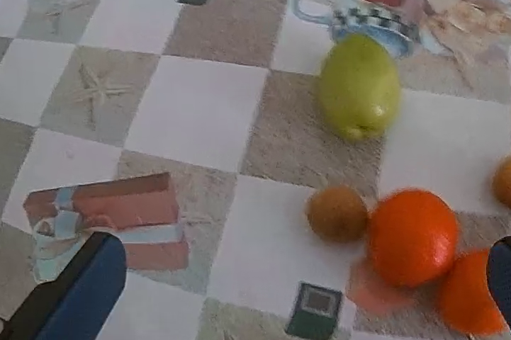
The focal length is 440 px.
What's the green pear-like fruit seen at (359,87)'s width in centimetres?
Answer: 3.7
So how far is the green pear-like fruit seen at (359,87) from the orange seen at (414,231) in centimetres?
Answer: 6.6
Depth-wise, which is further back, the green pear-like fruit seen at (359,87) or the orange seen at (414,231)?
Answer: green pear-like fruit
